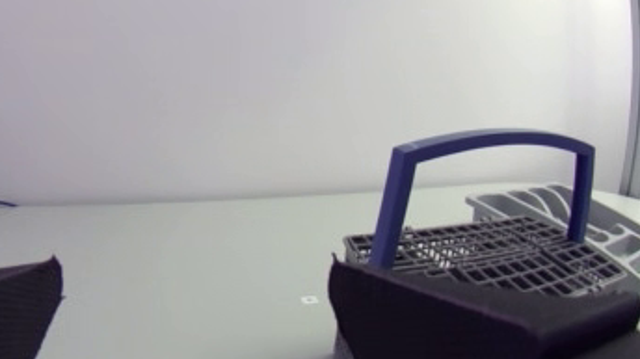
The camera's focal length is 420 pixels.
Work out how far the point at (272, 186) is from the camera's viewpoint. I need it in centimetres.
82.7 cm
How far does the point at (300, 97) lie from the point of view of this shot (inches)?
31.3 in
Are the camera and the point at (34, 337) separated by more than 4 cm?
Yes
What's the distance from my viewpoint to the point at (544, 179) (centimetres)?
108.9 cm
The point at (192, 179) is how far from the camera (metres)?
0.770 m
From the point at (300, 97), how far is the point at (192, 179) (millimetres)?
259 mm
